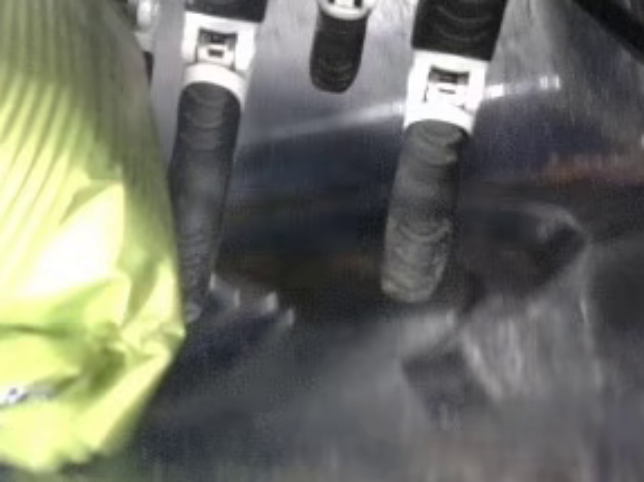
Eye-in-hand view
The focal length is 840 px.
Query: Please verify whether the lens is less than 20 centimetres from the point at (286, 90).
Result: no
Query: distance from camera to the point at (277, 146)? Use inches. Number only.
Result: 12.5
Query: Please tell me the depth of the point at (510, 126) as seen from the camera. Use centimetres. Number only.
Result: 29.5
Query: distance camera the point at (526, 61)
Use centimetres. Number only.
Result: 29.9
